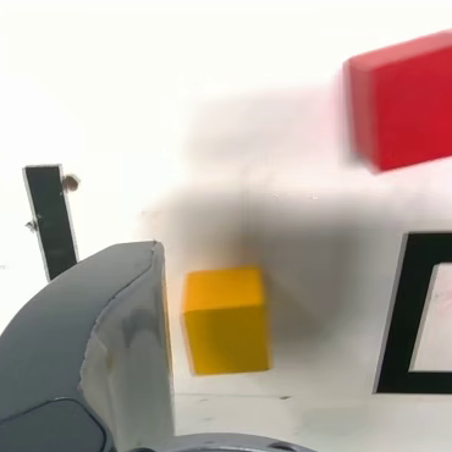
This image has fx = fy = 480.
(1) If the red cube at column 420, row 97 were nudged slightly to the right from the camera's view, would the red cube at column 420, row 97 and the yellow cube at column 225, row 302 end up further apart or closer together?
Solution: Further apart
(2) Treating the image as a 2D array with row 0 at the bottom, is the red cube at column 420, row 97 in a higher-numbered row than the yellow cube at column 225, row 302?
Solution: Yes
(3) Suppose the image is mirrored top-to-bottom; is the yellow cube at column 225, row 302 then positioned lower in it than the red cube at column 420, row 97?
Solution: No
